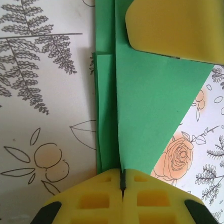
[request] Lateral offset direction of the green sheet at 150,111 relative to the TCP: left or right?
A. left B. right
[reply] B.
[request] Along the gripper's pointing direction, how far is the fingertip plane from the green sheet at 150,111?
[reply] 2.2 centimeters.
